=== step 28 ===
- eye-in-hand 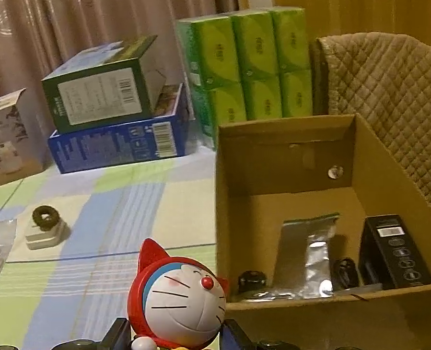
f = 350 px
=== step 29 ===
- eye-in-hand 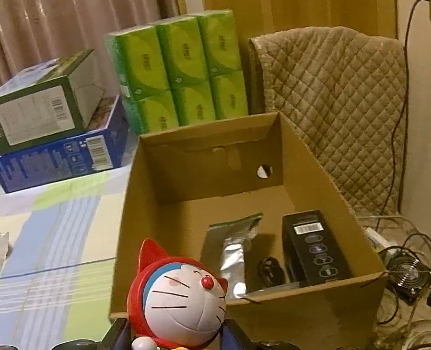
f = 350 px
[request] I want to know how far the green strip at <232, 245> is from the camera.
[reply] ~38.7 centimetres.
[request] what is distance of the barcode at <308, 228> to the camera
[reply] ~36.3 centimetres.
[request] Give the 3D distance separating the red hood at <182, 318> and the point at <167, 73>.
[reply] ~60.4 centimetres.
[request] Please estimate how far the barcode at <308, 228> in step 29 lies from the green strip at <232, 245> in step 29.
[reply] ~8.6 centimetres.
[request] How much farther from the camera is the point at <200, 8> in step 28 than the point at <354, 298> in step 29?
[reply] 121.0 centimetres.
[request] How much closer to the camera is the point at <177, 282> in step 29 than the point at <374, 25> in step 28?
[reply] 63.0 centimetres.
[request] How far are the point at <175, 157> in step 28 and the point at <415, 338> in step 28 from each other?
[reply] ~56.0 centimetres.
